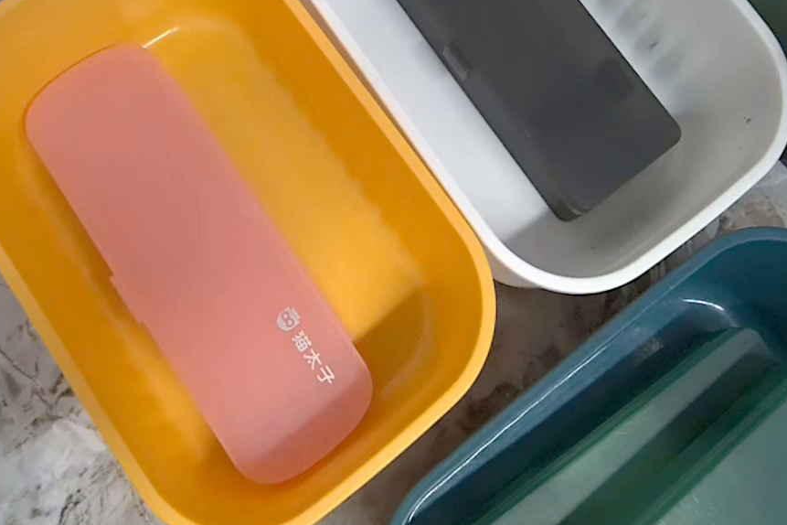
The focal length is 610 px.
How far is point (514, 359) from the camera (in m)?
0.312
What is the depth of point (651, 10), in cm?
32.0
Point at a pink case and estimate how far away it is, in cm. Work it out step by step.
Position in the image: (186, 273)
Opposite edges: (128, 310), (268, 215)
Size in the image = √((268 - 128)² + (310 - 215)²) = 169 px
Physical size ≈ 7.7 cm
Distance = focal length · physical size / size in the image = 610 · 7.7 / 169 = 27.8 cm
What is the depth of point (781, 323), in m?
0.300
